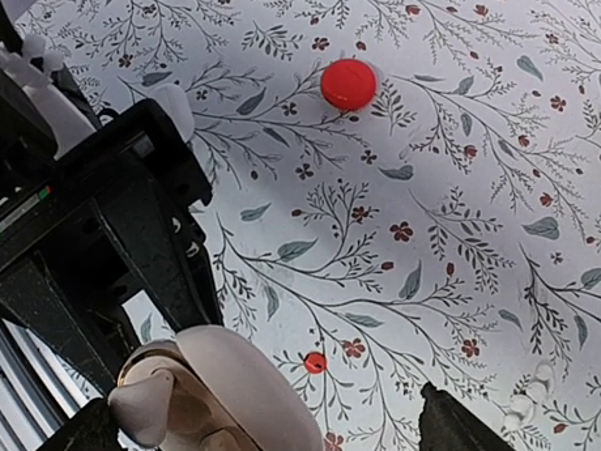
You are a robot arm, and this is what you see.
[request] Which would the camera see as farther away: the flat red disc seen at <348, 85> or the surface at <132, 343>?
[reply] The flat red disc seen at <348, 85>.
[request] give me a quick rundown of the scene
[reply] A black gripper mechanism with pale, rounded parts reaches in from the left over a white surface printed with leafy branches and small flowers. A round red object lies near the top, with a smaller red one lower down. There are also some whitish, translucent-looking shapes near the lower right.
[request] Between the flat red disc seen at <348, 85> and the surface at <561, 115>, what's the distance?
[reply] About 202 mm.
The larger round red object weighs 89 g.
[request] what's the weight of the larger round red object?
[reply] It weighs 89 g.
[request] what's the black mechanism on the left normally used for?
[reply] It's normally used for gripping and moving objects.
[request] Which is at less depth: the surface at <276, 34> or the point seen at <234, 404>?
[reply] The point seen at <234, 404>.
